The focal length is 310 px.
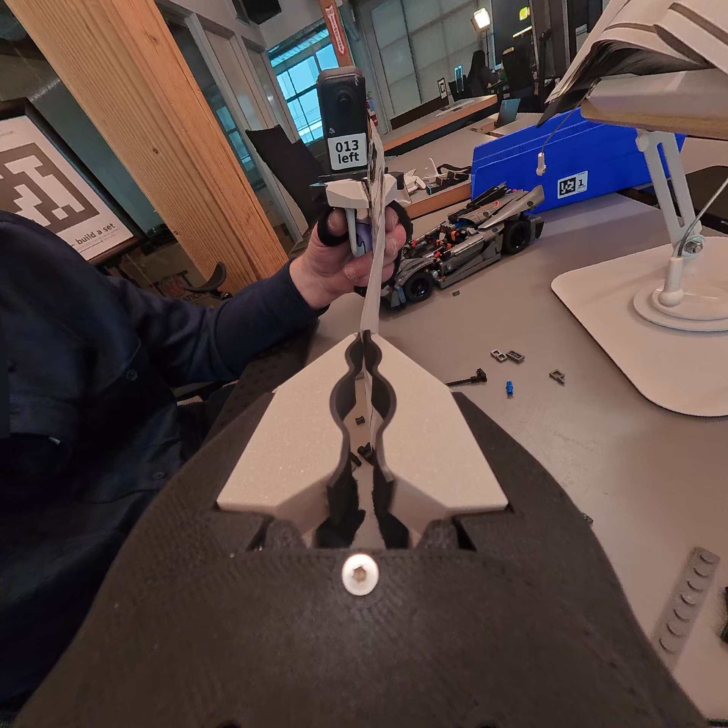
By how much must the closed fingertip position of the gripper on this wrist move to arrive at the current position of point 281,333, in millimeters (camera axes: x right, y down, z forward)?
(-121, -29, 291)

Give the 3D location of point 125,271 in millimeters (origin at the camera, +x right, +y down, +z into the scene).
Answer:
(-2105, -814, 2694)

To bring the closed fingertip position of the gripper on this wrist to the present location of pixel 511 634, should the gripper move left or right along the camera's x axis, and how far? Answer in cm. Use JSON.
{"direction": "right", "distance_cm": 2.0}

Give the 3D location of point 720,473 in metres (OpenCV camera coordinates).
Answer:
(0.208, 0.064, 0.178)

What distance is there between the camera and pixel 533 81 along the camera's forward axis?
10.893 feet

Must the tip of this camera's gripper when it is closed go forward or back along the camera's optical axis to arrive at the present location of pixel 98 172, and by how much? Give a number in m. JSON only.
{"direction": "forward", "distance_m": 2.793}

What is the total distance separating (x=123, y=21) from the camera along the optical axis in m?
0.530

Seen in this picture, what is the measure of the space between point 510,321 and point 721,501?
21.8 cm

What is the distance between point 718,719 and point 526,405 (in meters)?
0.174

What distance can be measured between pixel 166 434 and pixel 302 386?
0.393m

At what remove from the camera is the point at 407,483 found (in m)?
0.068

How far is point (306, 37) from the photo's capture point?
4.909 m

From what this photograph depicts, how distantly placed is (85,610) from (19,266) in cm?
34.2

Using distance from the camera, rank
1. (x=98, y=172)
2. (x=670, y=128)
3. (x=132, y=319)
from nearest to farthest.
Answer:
(x=670, y=128) → (x=132, y=319) → (x=98, y=172)

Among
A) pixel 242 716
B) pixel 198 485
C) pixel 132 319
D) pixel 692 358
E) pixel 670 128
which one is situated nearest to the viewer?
pixel 242 716

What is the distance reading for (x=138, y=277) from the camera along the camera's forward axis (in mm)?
2756

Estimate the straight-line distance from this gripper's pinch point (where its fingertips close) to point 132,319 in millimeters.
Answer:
382

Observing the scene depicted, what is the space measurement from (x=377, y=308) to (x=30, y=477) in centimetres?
35.0

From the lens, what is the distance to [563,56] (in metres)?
1.230

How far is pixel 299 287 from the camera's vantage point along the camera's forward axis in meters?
0.392

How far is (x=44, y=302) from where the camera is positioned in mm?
316

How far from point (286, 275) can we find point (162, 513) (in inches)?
14.42

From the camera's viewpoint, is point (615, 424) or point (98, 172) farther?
point (98, 172)

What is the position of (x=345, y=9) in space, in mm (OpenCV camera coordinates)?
(-298, -5637, 4854)

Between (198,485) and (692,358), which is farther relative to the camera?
(692,358)

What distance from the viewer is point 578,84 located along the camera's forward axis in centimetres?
28.7

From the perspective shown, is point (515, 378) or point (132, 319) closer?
point (515, 378)
